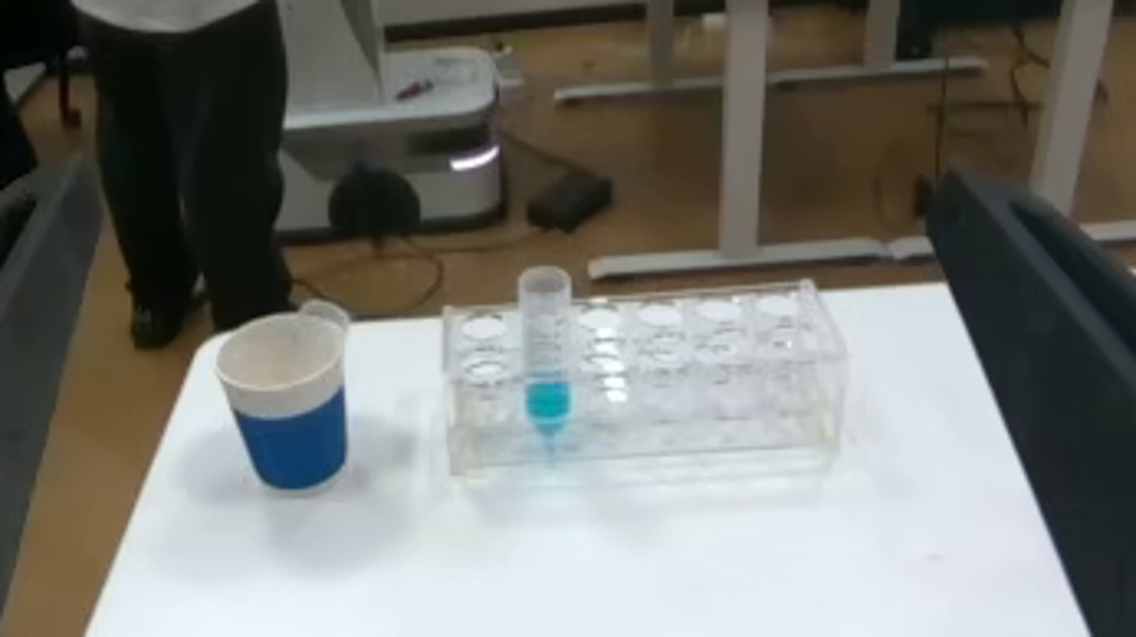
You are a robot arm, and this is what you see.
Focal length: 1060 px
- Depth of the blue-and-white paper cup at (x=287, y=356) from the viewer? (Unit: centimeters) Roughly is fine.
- Somewhere near 66 cm.
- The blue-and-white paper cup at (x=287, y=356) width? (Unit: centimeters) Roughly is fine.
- Maybe 6 cm.
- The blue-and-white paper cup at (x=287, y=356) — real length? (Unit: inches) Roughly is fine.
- I make the blue-and-white paper cup at (x=287, y=356) about 4 in.
